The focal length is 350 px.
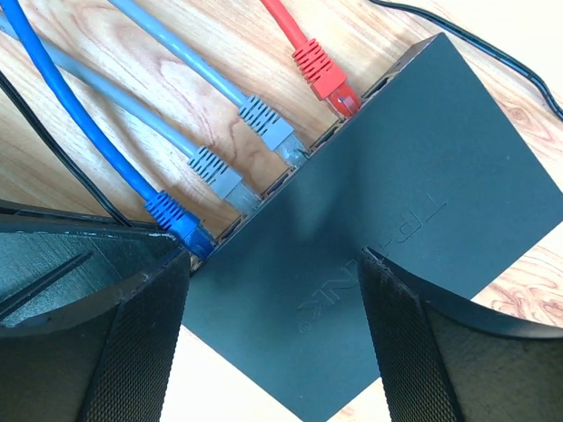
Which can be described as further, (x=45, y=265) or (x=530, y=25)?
(x=530, y=25)

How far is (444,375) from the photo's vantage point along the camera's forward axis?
76 millimetres

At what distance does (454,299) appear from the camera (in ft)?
0.293

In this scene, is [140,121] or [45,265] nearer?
[45,265]

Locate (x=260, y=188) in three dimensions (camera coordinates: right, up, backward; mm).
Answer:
(-10, 11, -165)

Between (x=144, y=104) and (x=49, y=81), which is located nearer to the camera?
(x=49, y=81)

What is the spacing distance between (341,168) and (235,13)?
0.079 m

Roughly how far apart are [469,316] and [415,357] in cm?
2.2

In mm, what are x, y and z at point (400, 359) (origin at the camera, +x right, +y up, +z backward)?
(34, -43, -102)

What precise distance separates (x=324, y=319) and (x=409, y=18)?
0.136 m

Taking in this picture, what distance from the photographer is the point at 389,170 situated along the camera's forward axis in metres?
0.140

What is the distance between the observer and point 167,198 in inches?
5.74

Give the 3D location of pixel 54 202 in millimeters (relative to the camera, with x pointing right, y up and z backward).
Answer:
(-104, 4, -158)

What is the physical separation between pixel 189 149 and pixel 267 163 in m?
0.035

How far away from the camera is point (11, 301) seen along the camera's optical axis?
118mm

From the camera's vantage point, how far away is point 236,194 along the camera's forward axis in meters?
0.149

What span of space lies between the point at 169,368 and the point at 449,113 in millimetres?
139

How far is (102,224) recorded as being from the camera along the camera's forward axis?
142 mm

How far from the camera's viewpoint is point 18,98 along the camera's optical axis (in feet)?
0.468

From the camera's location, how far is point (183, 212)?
14.7 cm
